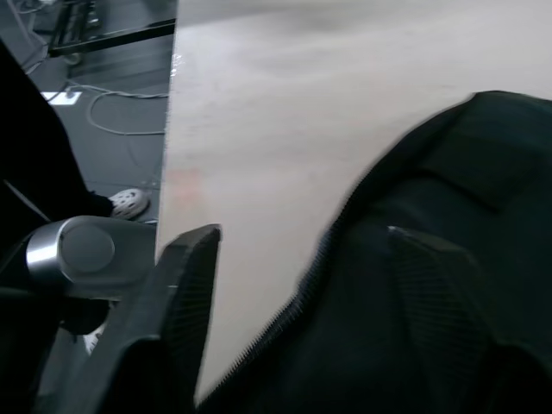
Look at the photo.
Operator: Of the two, pixel (209, 103) and pixel (37, 291), which one is farther back?
Robot: Pixel (37, 291).
Operator: From where this photo was taken, how far away is pixel (34, 248), in millimetres?
Robot: 369 mm.
Operator: Which is nearer to the camera, would you say: pixel (188, 90) or pixel (191, 281)?
Robot: Pixel (191, 281).
Operator: Roughly how far is pixel (37, 291) from pixel (218, 103) in the actual scene, in millimetres?
Robot: 281 mm.
Operator: Estimate how far from the lens pixel (218, 103) is. (Unit: millimetres)
Robot: 272 mm.
Operator: Can you tell how far pixel (192, 104) is from the camera, in millimetres?
Robot: 274 mm.
Operator: Measure pixel (191, 281) to pixel (34, 248), straight line. (Unit: millimetres)
Robot: 389 mm.
